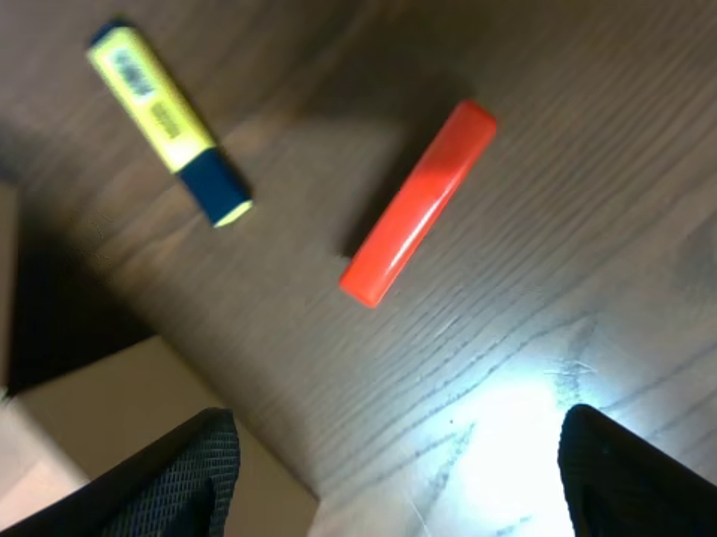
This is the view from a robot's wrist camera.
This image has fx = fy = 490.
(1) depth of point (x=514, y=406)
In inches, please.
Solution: Point (x=514, y=406) has a depth from the camera of 9.9 in.
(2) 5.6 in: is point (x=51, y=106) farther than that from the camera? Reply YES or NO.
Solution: YES
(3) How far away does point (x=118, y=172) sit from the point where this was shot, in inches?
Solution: The depth of point (x=118, y=172) is 10.8 in.
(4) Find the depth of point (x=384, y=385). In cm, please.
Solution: Seen from the camera, point (x=384, y=385) lies at a depth of 26.3 cm.
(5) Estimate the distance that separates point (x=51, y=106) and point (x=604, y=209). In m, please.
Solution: The distance from point (x=51, y=106) to point (x=604, y=209) is 0.299 m.
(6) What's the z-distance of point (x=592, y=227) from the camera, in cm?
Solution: Relative to the camera, point (x=592, y=227) sits at a depth of 23.4 cm.
